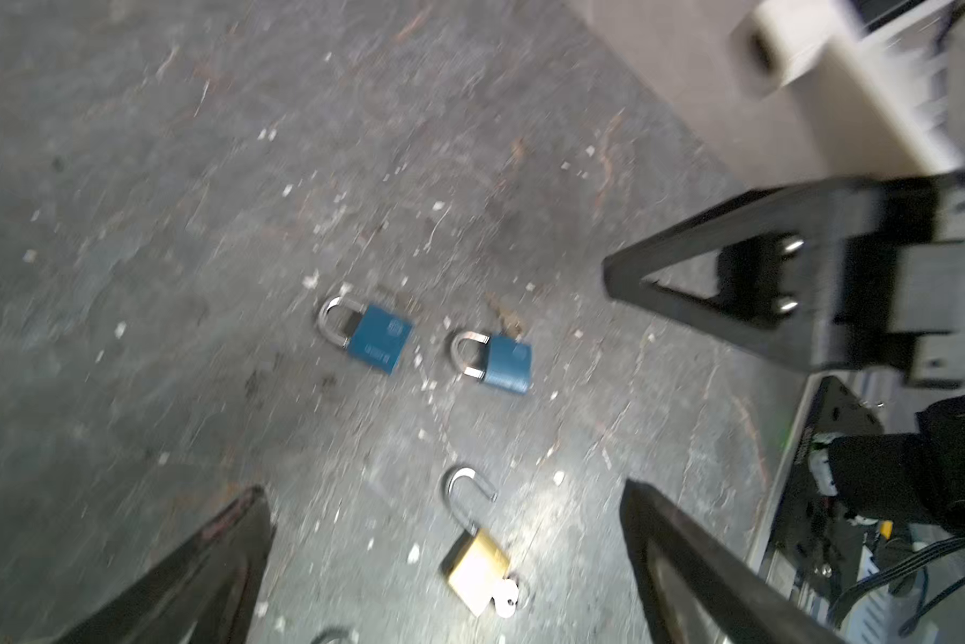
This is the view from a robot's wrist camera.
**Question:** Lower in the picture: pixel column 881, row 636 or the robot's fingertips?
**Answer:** Pixel column 881, row 636

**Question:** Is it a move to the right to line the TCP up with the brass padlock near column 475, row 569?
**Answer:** Yes

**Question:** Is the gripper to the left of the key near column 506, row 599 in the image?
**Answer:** Yes

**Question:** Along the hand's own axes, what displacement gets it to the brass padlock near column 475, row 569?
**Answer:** 1.7 cm right; 14.5 cm down; 6.7 cm forward

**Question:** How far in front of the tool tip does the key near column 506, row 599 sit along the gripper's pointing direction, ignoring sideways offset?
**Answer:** 6.1 cm

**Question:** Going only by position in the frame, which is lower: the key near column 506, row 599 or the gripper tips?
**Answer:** The key near column 506, row 599

